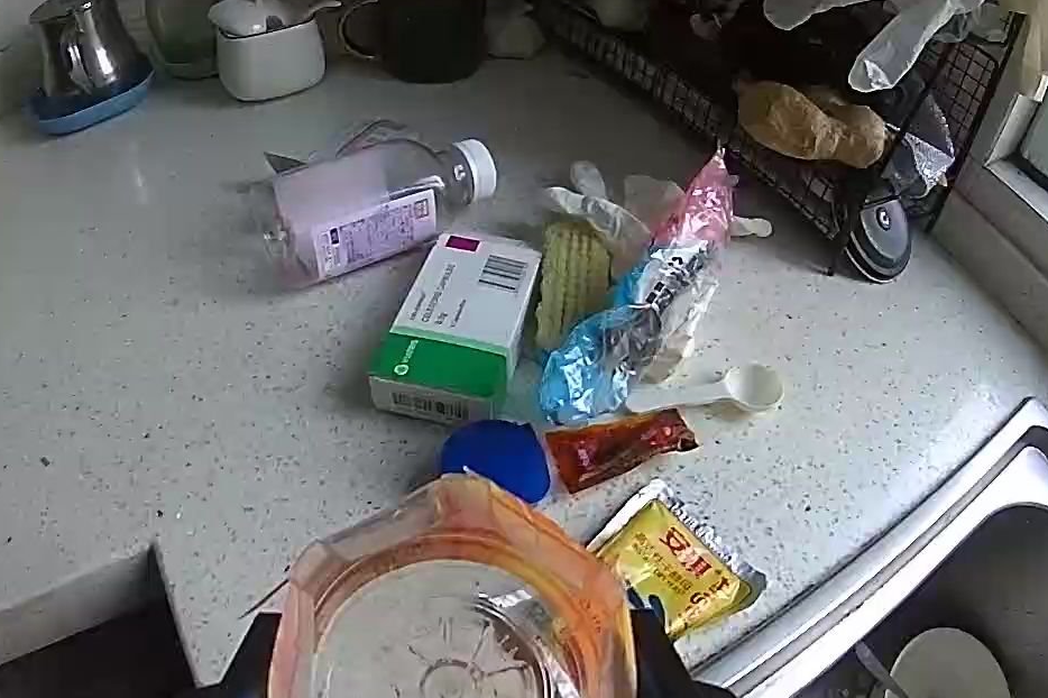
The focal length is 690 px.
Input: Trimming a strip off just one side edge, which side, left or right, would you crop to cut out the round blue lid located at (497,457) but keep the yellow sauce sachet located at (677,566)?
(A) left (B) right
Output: A
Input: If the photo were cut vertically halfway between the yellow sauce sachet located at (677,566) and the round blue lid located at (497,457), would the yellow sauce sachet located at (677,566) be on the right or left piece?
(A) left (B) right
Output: B
